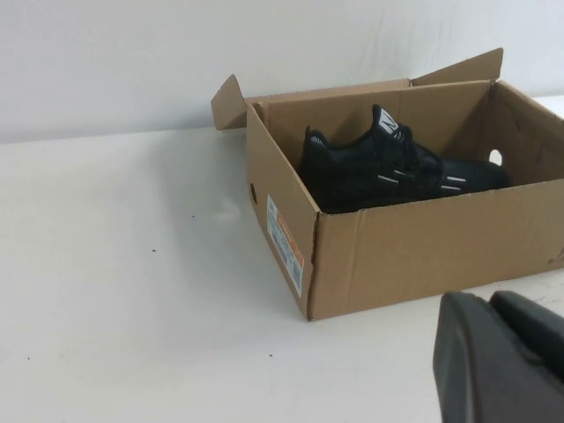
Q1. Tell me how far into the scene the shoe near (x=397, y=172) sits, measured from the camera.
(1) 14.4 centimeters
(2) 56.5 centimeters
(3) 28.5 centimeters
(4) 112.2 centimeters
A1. 2

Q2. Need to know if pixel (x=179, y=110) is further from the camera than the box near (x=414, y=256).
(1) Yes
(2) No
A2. 1

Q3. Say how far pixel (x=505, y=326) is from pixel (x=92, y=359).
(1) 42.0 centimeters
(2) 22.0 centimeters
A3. 1

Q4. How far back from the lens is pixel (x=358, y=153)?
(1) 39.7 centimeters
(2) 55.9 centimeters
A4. 2

